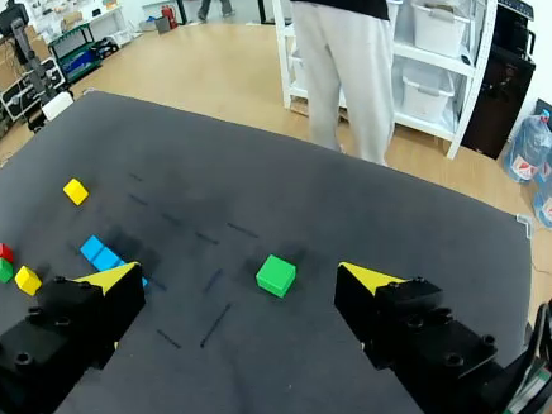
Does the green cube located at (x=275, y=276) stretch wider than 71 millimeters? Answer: No.
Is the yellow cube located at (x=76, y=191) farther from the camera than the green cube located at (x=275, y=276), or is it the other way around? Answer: The yellow cube.
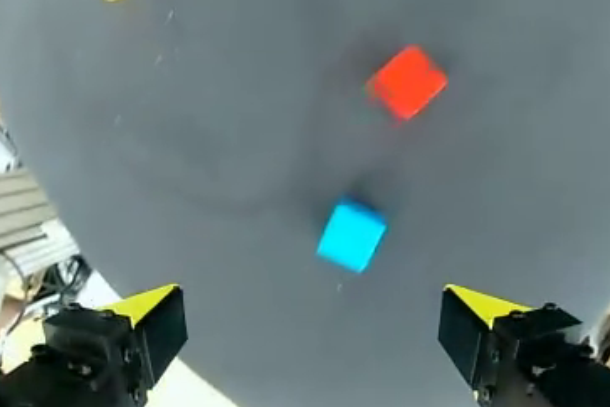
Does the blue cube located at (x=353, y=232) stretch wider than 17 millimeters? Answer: Yes.
